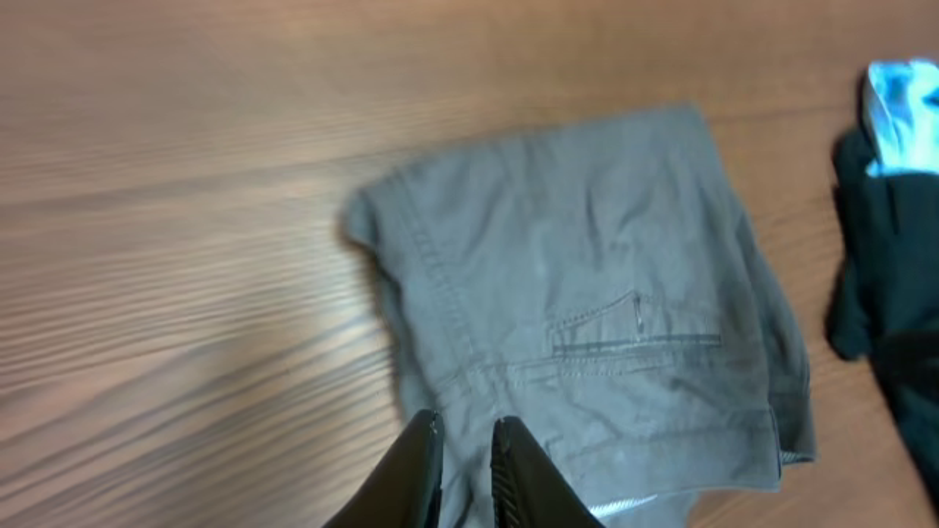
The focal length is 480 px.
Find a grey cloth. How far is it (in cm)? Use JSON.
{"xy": [589, 313], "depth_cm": 26.9}
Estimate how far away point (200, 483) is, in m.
0.24
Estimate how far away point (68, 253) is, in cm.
23.9
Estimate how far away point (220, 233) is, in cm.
26.4
